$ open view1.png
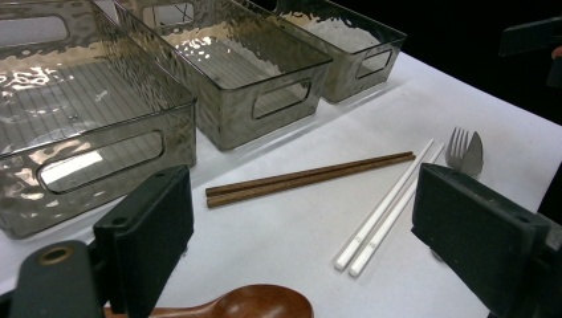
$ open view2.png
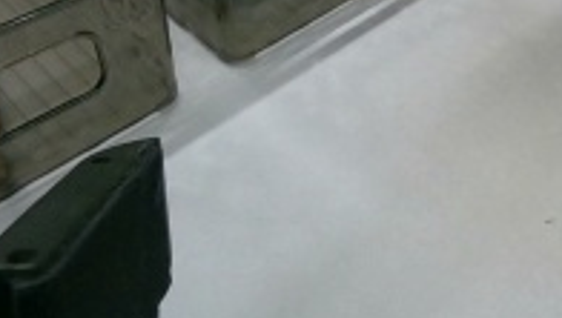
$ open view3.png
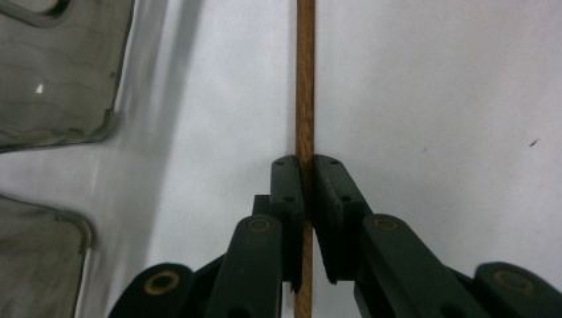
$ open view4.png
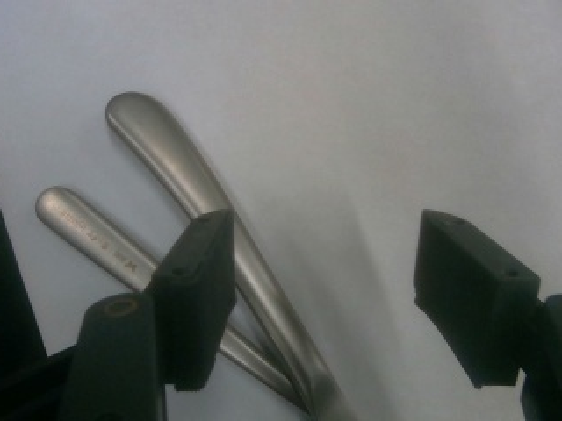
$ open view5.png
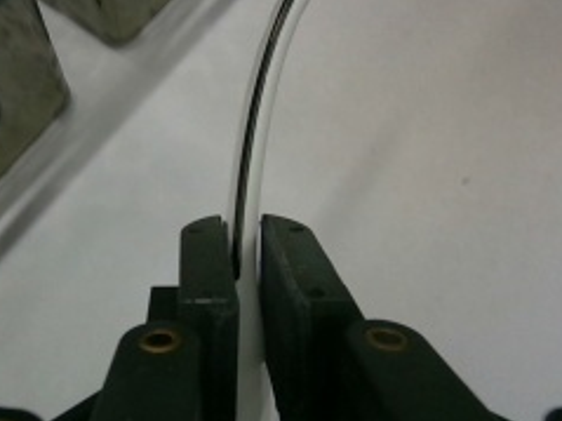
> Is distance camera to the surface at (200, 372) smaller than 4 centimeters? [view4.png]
no
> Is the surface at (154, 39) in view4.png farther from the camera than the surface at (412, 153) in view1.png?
no
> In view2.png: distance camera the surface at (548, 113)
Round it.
29 centimeters
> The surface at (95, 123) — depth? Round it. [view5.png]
21 centimeters
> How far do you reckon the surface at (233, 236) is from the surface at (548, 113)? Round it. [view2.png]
16 centimeters
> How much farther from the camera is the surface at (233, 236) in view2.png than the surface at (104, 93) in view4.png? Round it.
12 centimeters
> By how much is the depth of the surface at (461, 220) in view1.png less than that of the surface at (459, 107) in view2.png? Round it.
22 centimeters
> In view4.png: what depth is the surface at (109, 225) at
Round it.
12 centimeters
